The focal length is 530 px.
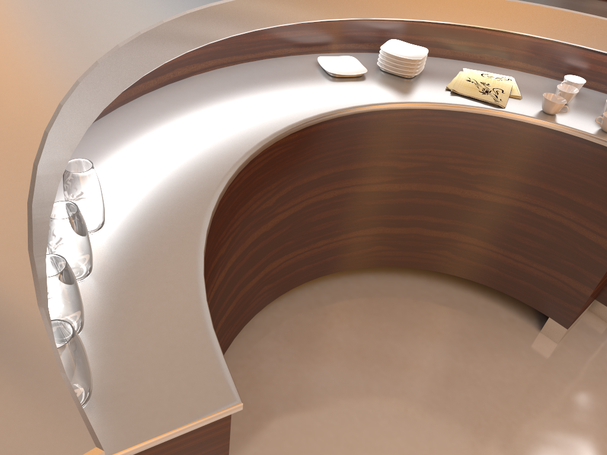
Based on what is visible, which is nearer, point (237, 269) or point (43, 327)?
point (43, 327)

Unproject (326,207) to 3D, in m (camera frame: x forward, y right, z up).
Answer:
(1.81, 0.08, 0.07)

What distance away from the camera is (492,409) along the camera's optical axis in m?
1.78

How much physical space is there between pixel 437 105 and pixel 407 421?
1.02 meters

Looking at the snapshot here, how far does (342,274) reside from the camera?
2.20 meters

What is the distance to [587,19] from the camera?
1.66 m

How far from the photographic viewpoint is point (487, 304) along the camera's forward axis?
7.12ft

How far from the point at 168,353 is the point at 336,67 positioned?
125cm

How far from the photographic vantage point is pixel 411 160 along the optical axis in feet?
5.96

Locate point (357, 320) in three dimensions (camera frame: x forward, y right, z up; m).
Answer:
(2.02, 0.21, -0.36)

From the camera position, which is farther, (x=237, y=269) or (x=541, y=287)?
(x=541, y=287)

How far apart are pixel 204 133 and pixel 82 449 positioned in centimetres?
103

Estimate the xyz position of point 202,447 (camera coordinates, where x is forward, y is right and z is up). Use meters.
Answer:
(0.82, -0.16, -0.34)

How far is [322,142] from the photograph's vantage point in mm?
1602

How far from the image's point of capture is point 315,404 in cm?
171

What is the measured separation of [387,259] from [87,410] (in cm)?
153

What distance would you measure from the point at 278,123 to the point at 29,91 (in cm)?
71

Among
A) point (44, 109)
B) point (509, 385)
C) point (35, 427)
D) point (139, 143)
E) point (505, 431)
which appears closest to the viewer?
point (35, 427)

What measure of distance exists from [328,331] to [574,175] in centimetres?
100

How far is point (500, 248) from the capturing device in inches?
78.9

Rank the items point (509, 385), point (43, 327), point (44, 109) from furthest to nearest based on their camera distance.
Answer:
point (509, 385) > point (44, 109) > point (43, 327)

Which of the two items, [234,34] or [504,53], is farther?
[504,53]

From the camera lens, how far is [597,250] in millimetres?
1793
